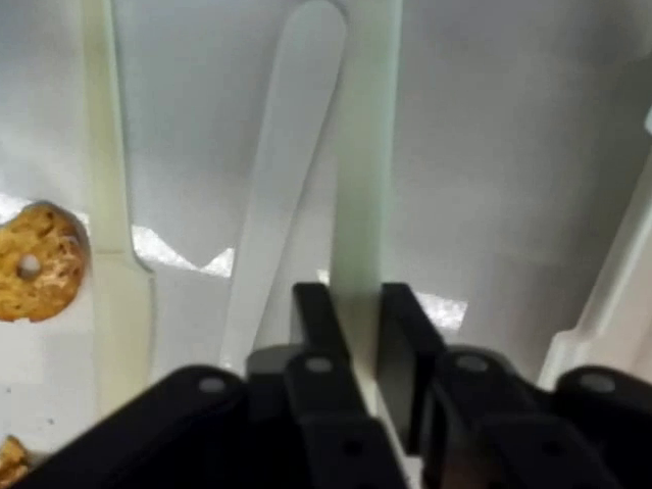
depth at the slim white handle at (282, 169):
21.1 cm
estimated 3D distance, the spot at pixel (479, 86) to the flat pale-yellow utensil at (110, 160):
10.2 cm
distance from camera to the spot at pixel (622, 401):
12.2 cm
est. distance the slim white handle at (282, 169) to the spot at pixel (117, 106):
4.9 cm
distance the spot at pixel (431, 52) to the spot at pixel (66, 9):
9.7 cm
